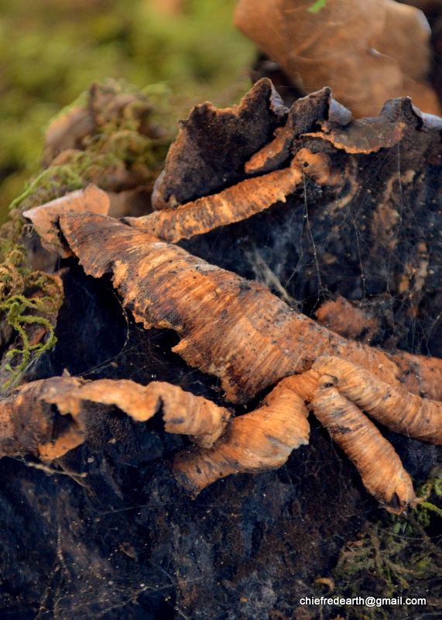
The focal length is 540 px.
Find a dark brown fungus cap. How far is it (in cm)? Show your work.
Position in the image: (217, 145)
Edges: (152, 202), (276, 92)
Span in the image = sqrt((276 - 152)^2 + (202 - 92)^2) = 166 px
Real span ≈ 3.0 cm
Depth = focal length * real span / span in the image = 540 * 3.0 / 166 = 9.8 cm
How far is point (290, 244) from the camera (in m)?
0.103
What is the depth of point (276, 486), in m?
0.090
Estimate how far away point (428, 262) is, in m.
0.106
